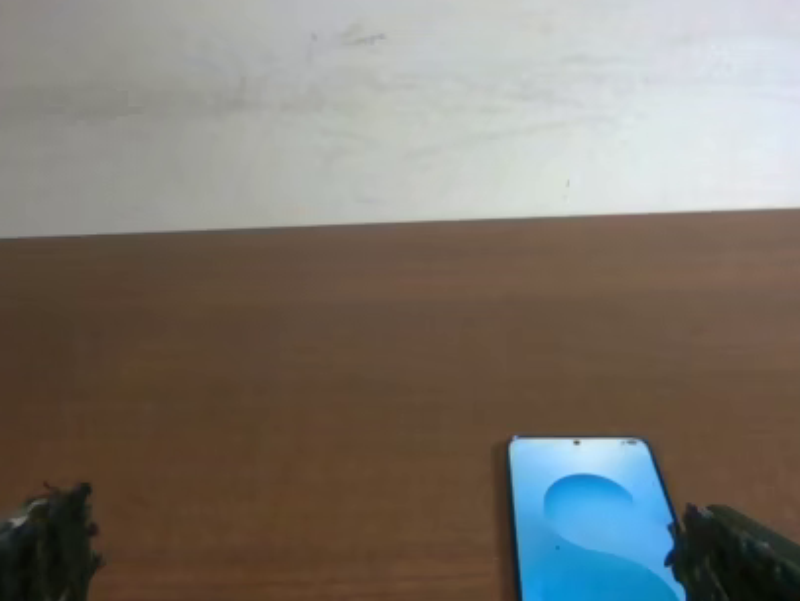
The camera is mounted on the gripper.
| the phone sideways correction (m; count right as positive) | +0.09 |
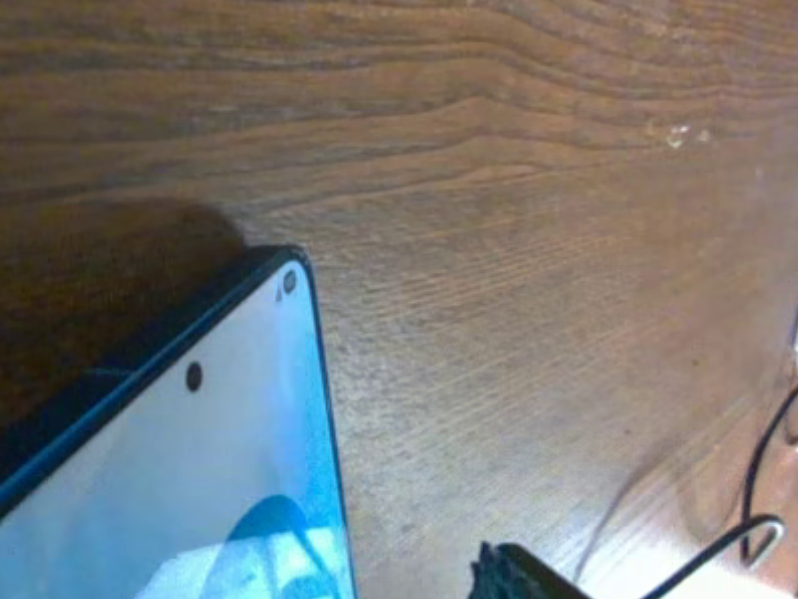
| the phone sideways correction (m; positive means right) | -0.02 |
